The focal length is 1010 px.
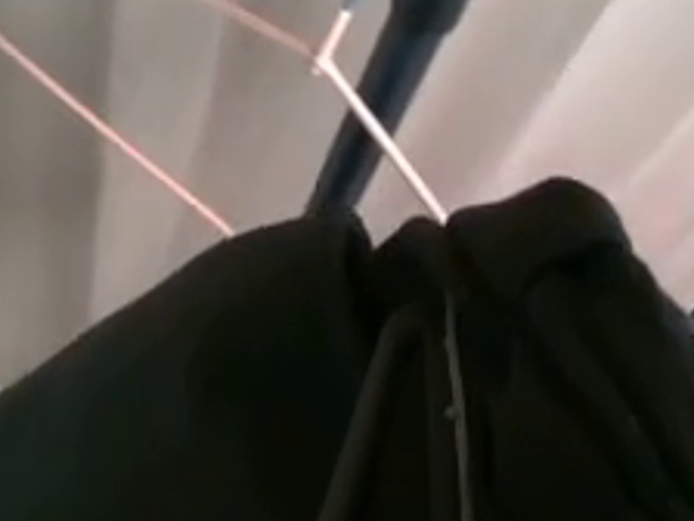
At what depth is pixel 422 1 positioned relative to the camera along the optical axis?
297 mm

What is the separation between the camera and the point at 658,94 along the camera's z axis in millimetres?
920

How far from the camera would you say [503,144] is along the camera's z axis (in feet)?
3.097

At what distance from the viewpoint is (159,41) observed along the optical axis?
0.727 meters

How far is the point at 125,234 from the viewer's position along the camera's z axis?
3.182ft

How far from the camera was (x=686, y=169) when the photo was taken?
3.558 feet

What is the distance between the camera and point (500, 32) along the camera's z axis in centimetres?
78.1

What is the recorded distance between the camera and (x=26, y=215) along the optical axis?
0.905 meters

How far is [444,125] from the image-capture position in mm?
890
